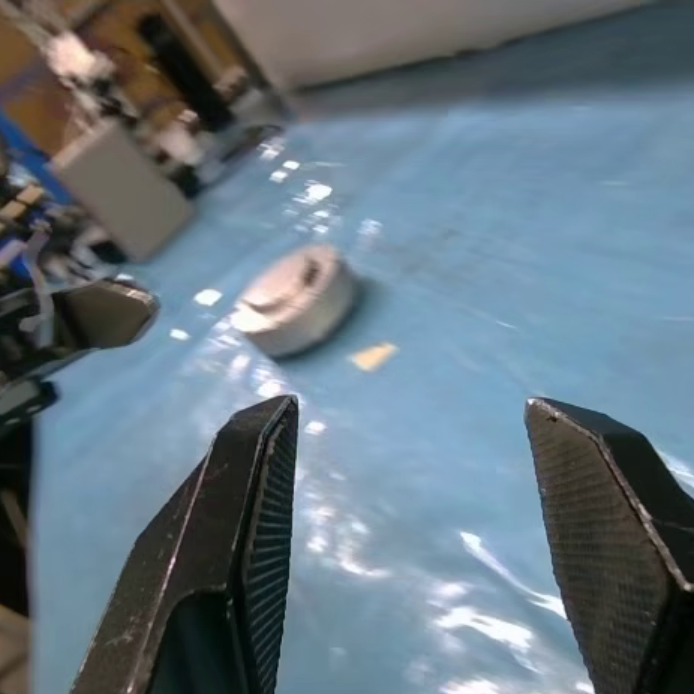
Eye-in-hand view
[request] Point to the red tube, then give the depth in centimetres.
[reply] Can't see any red tube
[request] Point to the small tan scrap, then give the depth in centimetres.
[reply] (372, 354), 37 cm
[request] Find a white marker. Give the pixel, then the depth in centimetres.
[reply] White marker not found
